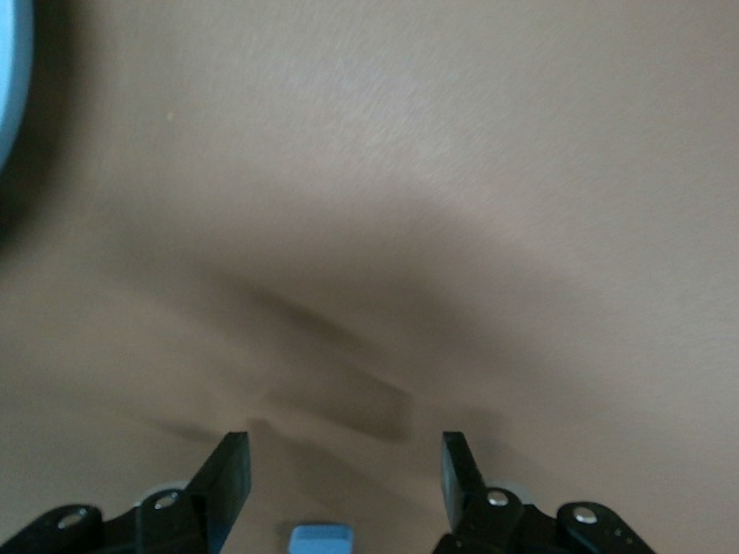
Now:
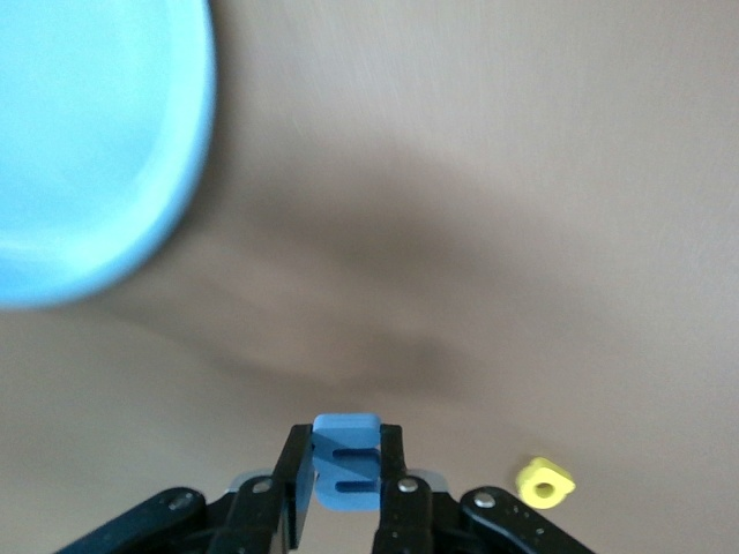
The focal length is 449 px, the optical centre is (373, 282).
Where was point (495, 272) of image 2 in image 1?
[425, 316]
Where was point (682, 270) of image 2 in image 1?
[657, 320]
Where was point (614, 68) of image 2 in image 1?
[561, 67]
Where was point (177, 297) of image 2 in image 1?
[18, 336]
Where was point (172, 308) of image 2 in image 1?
[11, 351]
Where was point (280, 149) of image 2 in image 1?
[150, 151]
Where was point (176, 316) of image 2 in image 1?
[16, 362]
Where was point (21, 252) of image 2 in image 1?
out of view
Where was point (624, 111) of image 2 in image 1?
[575, 119]
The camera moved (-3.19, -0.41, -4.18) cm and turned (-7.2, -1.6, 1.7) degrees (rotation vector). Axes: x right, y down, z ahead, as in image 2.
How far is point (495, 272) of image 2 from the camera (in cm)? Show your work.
In image 1: (425, 316)
Lens distortion: small
With the camera's turn undone = (425, 316) rotated by (7.2, 1.6, -1.7) degrees = (438, 258)
Shift in x = 438 − 495 = -57 px
Pixels from centre = 438 − 373 = 65 px
Depth = (focal length × move right − pixels from centre × move ahead) ÷ shift = (449 × (-3.19) − 65 × (-4.18)) ÷ (-57) = (-1432.31 − (-271.7)) ÷ (-57) = -1160.61 ÷ (-57) = 20.4 cm
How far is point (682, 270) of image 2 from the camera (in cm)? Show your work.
In image 1: (657, 320)
Lens distortion: small
With the camera's turn undone = (657, 320) rotated by (7.2, 1.6, -1.7) degrees = (675, 255)
Shift in y = 255 − 270 = -15 px
Pixels from centre = 255 − 282 = -27 px
Depth = (focal length × move down − pixels from centre × move ahead) ÷ shift = (449 × (-0.41) − (-27) × (-4.18)) ÷ (-15) = (-184.09 − 112.86) ÷ (-15) = -296.95 ÷ (-15) = 19.8 cm
